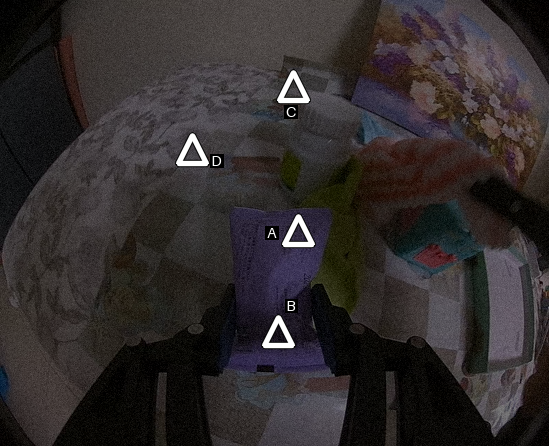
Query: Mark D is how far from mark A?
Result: ~200 millimetres
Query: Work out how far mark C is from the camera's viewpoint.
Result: ~376 millimetres
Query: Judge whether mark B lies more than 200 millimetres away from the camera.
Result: No
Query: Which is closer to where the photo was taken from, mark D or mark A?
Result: Mark A
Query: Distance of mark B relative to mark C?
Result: ~468 millimetres
